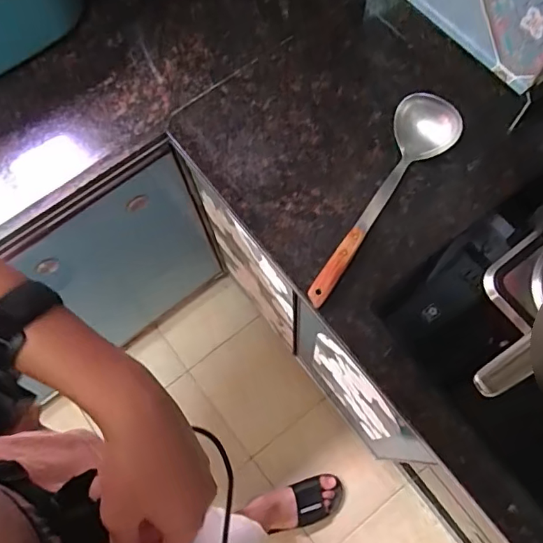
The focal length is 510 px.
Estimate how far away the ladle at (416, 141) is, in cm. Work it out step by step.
Opposite edges: (458, 110), (307, 294)
Real size ~ 32.0 cm
Size in the image = sqrt((458 - 307)**2 + (294 - 110)**2) = 238 px
Depth = focal length * real size / size in the image = 510 * 32.0 / 238 = 68.6 cm
